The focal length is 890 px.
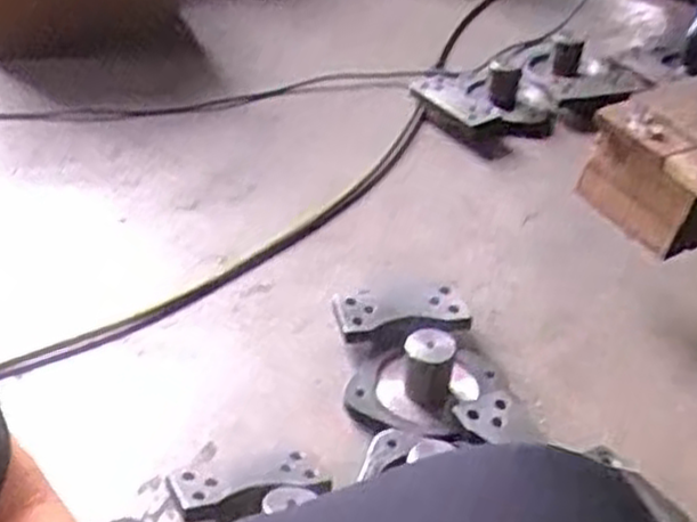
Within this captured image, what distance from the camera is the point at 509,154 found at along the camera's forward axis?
1300 millimetres

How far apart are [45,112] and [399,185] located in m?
0.665

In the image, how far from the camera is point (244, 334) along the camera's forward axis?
104.1cm

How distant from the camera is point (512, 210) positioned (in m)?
1.178

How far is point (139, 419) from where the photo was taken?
935 millimetres

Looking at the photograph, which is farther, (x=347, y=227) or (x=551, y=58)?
(x=551, y=58)

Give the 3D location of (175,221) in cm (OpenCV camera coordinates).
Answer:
(-23.2, -5.2, 116.8)

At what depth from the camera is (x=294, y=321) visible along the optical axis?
1040 millimetres

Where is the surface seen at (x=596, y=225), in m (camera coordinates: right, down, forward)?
(0.287, -0.042, 1.070)

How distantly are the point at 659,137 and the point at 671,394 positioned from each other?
0.877 ft

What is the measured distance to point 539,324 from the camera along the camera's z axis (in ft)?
3.504

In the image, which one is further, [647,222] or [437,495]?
[647,222]

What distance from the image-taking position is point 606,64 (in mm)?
1497

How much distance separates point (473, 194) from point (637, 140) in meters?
0.274

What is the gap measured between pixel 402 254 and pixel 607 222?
0.822ft

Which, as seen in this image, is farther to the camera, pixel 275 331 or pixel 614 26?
pixel 614 26

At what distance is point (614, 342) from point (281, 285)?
387 millimetres

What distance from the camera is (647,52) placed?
4.917 ft

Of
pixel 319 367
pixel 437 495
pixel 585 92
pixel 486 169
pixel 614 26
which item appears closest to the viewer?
pixel 437 495

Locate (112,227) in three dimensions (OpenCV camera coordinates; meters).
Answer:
(-0.336, -0.048, 1.236)

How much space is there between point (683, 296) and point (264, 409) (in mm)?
508

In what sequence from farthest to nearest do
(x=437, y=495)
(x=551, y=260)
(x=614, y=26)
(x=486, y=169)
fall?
(x=614, y=26) > (x=486, y=169) > (x=551, y=260) > (x=437, y=495)

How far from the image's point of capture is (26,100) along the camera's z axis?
153.2 cm
